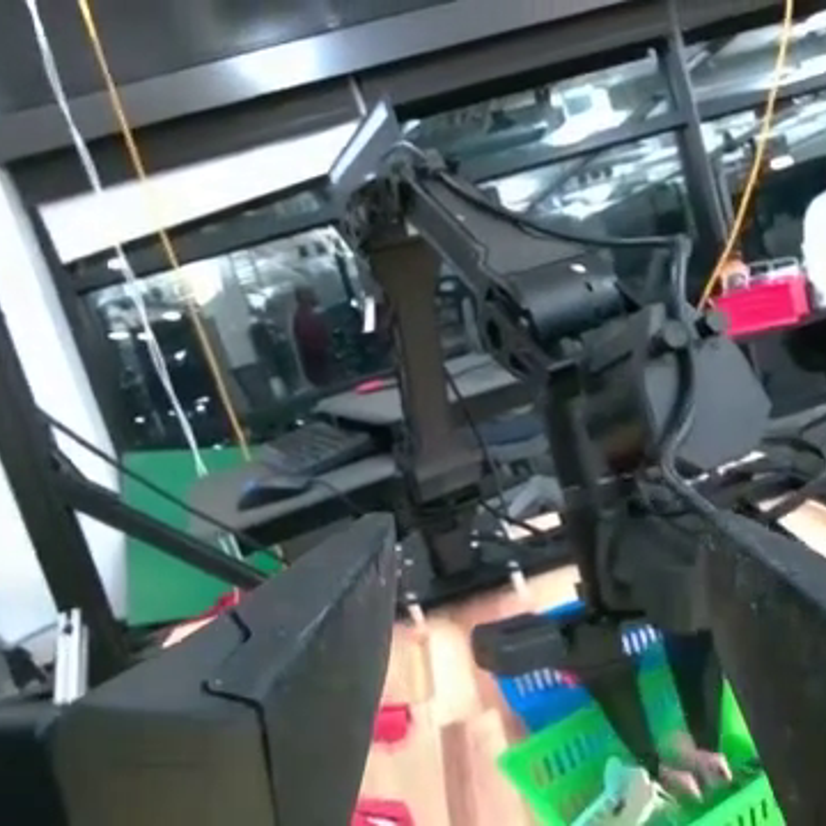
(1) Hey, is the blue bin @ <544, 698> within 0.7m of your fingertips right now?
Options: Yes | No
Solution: Yes
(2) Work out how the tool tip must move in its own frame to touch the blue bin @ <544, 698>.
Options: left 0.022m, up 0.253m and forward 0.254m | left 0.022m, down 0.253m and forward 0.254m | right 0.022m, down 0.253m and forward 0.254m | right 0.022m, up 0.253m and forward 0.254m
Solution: right 0.022m, down 0.253m and forward 0.254m
